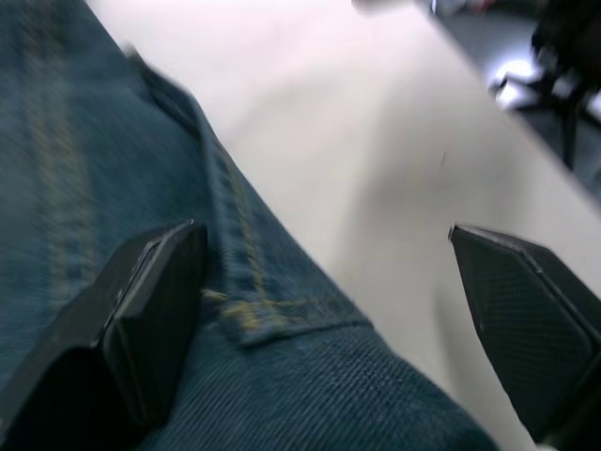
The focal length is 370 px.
In camera coordinates, the spot at pixel column 192, row 399 has a depth of 0.073 metres.
The distance between the lens and the spot at pixel column 388, row 429 is 0.066 metres.
The camera sees the spot at pixel column 471, row 245 at a depth of 0.092 metres.
Going straight from the spot at pixel column 300, row 18 to the spot at pixel column 279, row 248 covers 0.234 metres.
